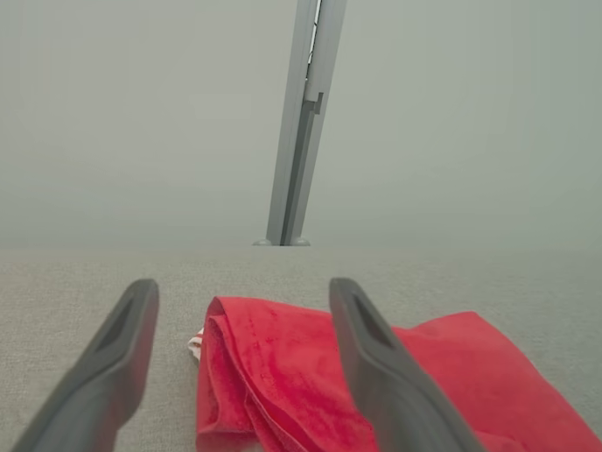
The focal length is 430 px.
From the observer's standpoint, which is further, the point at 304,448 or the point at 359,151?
the point at 359,151

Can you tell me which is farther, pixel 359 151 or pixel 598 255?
pixel 359 151

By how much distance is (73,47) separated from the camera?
56.7cm

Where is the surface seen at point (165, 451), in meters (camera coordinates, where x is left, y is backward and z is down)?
(0.069, -0.206, 0.116)

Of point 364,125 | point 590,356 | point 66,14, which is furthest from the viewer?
point 364,125

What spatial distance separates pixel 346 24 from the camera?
2.236ft

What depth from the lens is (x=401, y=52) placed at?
28.41 inches

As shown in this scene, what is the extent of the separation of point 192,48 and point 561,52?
0.625 metres

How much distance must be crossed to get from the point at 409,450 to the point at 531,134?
904 mm

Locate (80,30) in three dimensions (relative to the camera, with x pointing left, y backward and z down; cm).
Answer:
(29.5, -56.2, -26.3)

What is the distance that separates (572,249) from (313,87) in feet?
2.284

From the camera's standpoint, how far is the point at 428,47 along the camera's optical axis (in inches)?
28.75

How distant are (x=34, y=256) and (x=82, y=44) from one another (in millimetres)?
342

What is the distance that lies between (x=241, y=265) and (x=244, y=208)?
337 millimetres

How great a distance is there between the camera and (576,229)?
974 mm

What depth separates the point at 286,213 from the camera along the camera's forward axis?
786mm

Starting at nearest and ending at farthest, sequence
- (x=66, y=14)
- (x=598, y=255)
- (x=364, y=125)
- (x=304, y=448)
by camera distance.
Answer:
(x=304, y=448)
(x=66, y=14)
(x=598, y=255)
(x=364, y=125)

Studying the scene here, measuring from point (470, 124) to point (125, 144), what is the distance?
1.929ft

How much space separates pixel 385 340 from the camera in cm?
8.6

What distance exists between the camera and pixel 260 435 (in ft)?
0.624

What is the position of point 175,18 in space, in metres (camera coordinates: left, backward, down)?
(0.173, -0.596, -0.285)

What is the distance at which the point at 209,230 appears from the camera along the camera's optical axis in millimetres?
735

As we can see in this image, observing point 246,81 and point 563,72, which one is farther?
point 563,72
